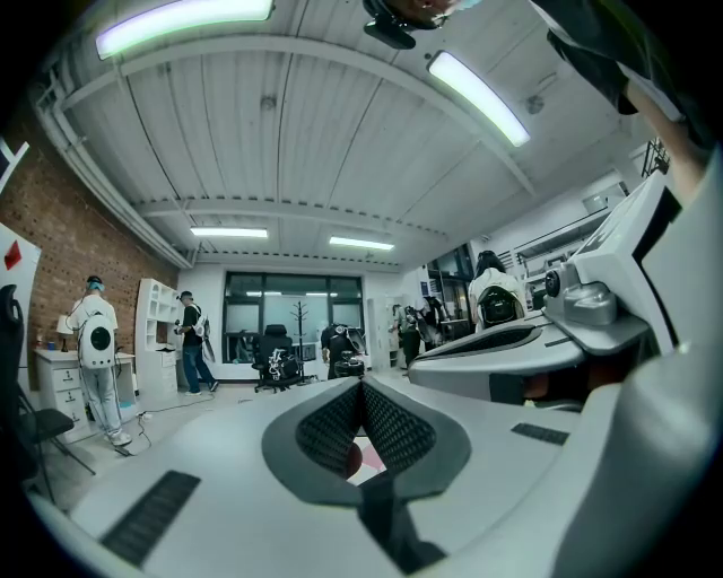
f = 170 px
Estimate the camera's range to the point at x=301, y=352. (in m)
3.45 m.
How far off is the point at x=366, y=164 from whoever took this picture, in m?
1.78 m.
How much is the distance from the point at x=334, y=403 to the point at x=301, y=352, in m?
3.80 m.
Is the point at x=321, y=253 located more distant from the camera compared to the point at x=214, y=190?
Yes.
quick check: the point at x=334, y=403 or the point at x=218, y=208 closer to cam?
The point at x=334, y=403.
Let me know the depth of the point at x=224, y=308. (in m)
3.34 m.
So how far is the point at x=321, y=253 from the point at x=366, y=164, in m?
2.49 m.
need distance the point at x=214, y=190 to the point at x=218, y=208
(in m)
0.27 m.
